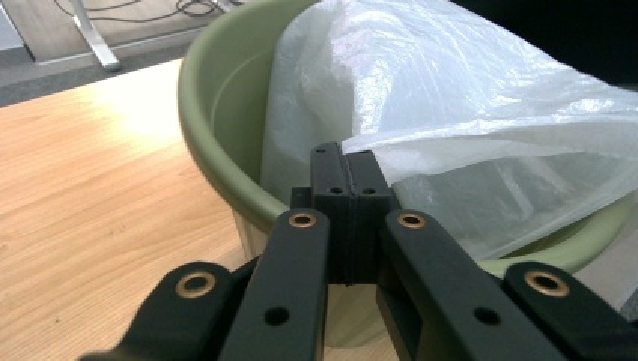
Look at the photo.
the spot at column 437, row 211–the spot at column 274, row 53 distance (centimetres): 14.5
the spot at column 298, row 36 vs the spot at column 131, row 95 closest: spot at column 298, row 36
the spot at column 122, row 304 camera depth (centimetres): 26.2
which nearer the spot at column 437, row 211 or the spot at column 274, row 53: spot at column 437, row 211
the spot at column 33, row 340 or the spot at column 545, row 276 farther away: spot at column 33, row 340
